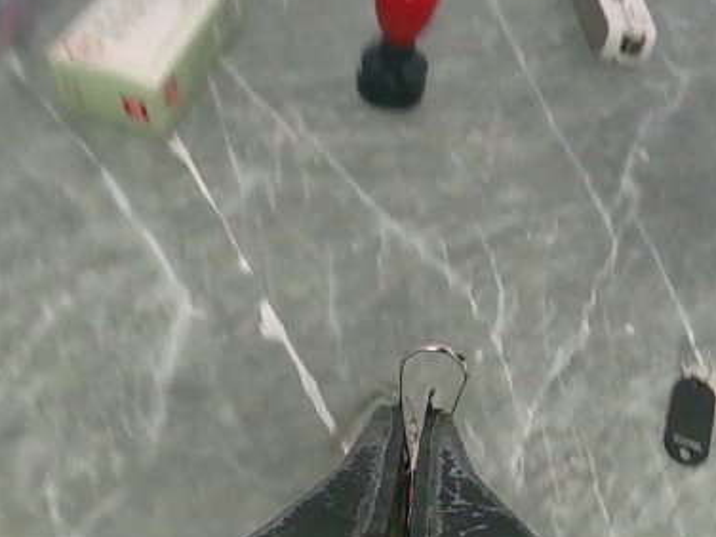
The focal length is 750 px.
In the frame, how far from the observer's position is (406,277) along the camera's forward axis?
0.373 metres

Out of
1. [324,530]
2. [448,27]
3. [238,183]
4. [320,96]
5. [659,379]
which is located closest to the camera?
[324,530]

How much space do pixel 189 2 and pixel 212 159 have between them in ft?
0.291

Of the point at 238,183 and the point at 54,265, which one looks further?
the point at 238,183

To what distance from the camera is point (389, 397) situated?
1.080 ft

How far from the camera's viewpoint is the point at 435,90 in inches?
18.47

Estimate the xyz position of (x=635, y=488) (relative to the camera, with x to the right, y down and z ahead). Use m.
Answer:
(0.122, 0.097, 0.311)

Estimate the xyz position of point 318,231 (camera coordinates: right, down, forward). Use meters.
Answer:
(-0.019, -0.018, 0.385)

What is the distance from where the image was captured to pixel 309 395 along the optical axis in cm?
32.5

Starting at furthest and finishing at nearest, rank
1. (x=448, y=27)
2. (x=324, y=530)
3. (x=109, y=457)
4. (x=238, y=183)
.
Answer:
(x=448, y=27)
(x=238, y=183)
(x=109, y=457)
(x=324, y=530)

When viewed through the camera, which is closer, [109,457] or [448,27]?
[109,457]

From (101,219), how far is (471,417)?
0.650 ft

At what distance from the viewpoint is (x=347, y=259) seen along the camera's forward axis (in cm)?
37.5

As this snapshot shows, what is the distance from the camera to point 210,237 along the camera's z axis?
1.228ft

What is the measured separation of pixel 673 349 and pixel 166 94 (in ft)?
0.945

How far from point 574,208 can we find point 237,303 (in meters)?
0.197

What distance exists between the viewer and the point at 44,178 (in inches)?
15.21

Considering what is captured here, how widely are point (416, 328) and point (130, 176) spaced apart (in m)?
0.163

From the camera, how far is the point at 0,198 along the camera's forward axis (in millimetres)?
375

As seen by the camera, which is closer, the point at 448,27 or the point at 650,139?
the point at 650,139

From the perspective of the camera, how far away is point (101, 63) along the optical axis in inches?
15.41

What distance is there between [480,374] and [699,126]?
266mm

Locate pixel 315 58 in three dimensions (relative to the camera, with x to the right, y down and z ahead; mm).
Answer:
(-24, -127, 473)
